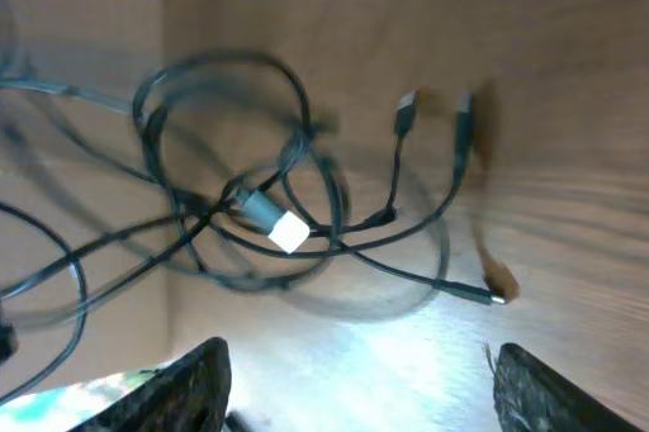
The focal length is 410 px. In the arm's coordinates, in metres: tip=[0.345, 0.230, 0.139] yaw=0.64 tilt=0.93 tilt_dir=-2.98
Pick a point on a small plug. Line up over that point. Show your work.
Small plug: pixel (404, 115)
Where the gripper would land: (609, 277)
Error right in the image ≈ -0.132 m
Error up in the image ≈ 0.091 m
Image right, in the arm's axes = (cos(yaw), sin(yaw)) = (cos(0.64), sin(0.64)) = (0.802, 0.597)
Image up, in the arm's axes = (-sin(yaw), cos(yaw)) = (-0.597, 0.802)
Move = error right × image right + error up × image up = -0.132 × (0.802, 0.597) + 0.091 × (-0.597, 0.802) = (-0.160, -0.006) m
Goal = tip + move = (0.345, 0.230) + (-0.160, -0.006) = (0.185, 0.224) m
Length of the move = √((-0.160)² + (-0.006)²) = 0.160 m
Lined up to begin with (within 0.02 m)? 0.160 ≥ 0.02, so no
